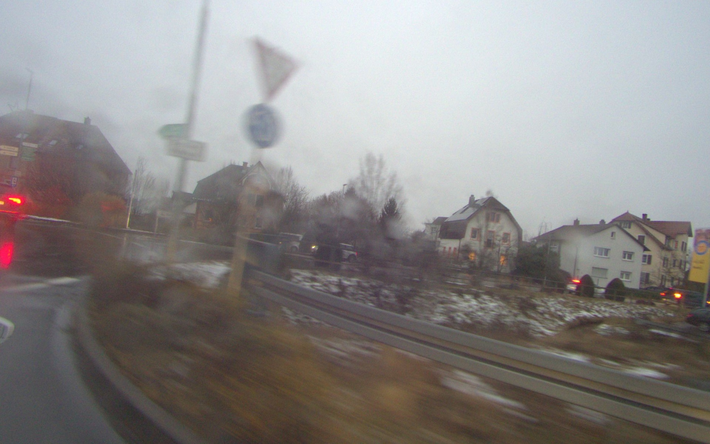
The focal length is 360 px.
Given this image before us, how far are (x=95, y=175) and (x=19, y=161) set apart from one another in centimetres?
610

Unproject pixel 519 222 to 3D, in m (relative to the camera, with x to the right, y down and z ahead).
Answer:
(22.58, -1.20, 50.50)

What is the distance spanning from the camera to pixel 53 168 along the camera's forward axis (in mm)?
26993

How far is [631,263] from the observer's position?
52691 mm

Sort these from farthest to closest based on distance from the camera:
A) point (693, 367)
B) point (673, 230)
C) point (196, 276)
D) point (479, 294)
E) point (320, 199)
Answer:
point (673, 230)
point (320, 199)
point (479, 294)
point (693, 367)
point (196, 276)

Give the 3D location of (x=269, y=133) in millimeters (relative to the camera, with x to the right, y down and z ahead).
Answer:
(-1246, -1347, 5177)

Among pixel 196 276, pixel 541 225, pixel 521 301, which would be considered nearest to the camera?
pixel 196 276

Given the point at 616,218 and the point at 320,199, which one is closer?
the point at 320,199

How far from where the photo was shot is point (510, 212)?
50289 millimetres

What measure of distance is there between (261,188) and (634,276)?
54.0 meters

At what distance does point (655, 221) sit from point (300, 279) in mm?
76196

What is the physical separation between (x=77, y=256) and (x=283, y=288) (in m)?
23.8

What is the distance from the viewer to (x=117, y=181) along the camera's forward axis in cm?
2939

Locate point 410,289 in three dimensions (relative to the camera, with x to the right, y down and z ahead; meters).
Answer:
(1.29, 1.32, 8.74)

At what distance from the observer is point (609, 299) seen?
33046 millimetres

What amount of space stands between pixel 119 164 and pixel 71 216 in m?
8.43

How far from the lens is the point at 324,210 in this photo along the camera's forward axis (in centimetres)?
4710

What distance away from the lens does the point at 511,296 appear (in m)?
19.1

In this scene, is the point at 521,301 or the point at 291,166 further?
the point at 521,301

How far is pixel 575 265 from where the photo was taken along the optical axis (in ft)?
172

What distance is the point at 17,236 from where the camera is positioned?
14.4m

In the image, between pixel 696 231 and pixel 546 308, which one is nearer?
pixel 546 308

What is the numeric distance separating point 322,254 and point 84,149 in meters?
26.0
